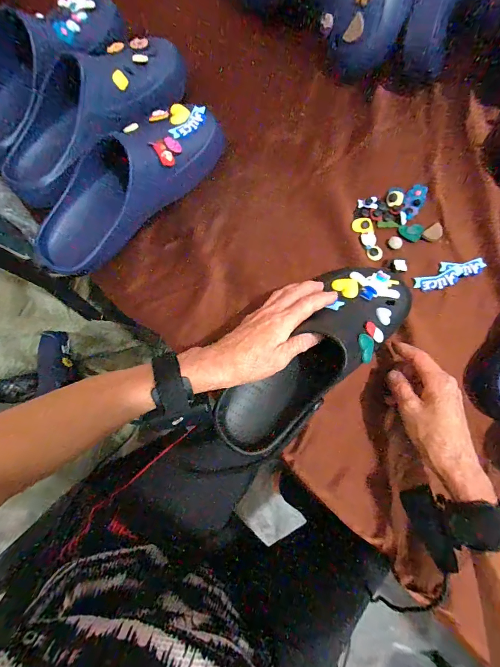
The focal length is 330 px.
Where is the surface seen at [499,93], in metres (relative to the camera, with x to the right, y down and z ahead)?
(0.361, -0.347, 0.477)

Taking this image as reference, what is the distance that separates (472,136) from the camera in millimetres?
494

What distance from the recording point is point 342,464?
1.290 ft

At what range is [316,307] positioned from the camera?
350 millimetres

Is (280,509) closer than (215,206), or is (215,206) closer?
(215,206)

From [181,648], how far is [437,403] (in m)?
0.287

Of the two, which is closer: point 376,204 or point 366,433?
point 366,433

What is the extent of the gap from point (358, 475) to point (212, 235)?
366 millimetres

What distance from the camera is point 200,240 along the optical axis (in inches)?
18.36

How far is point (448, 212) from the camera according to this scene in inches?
18.28

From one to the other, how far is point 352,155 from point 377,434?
0.396m

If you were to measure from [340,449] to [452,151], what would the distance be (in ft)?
1.512

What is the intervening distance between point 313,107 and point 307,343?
38.9 cm

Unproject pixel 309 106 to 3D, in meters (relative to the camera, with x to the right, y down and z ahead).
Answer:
(0.090, -0.346, 0.502)

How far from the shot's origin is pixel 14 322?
2.880ft

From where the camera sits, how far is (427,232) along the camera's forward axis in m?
0.454

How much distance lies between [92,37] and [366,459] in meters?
0.696

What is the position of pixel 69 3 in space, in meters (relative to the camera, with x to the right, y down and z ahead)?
(-0.271, -0.496, 0.495)

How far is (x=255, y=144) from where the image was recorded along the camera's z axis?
0.496 metres

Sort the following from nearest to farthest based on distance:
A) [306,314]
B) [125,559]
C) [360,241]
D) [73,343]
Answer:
[306,314] < [125,559] < [360,241] < [73,343]

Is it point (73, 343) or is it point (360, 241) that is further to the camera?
point (73, 343)

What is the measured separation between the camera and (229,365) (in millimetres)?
316

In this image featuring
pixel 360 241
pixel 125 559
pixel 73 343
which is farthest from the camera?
pixel 73 343
